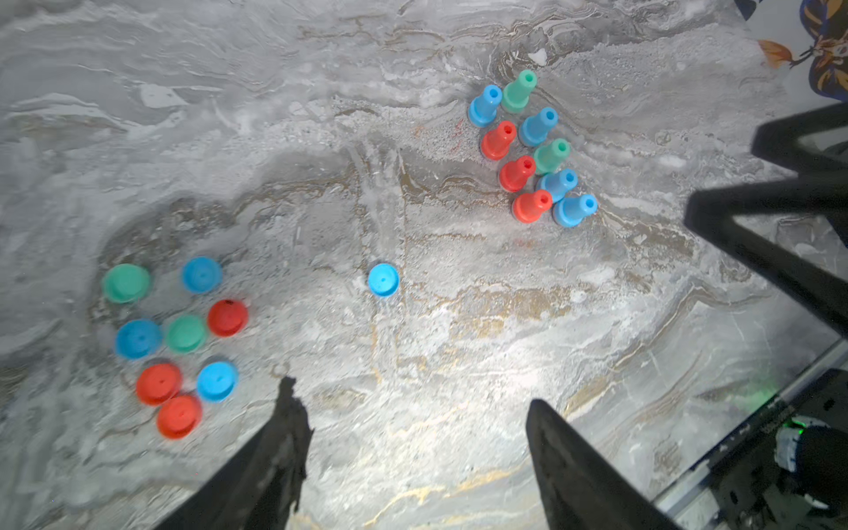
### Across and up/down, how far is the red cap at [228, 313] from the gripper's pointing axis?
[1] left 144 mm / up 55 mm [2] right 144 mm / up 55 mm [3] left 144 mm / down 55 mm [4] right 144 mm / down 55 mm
[3]

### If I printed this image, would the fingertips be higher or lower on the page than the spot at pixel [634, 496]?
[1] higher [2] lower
[1]

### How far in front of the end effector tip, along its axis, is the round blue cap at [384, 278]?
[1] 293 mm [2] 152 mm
[2]

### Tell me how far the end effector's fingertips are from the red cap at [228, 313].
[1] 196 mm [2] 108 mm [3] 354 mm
[1]

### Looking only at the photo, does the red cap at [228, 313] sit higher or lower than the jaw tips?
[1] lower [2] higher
[2]

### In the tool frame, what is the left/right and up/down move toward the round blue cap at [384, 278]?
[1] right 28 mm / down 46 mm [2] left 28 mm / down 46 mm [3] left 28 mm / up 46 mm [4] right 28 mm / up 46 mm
[2]

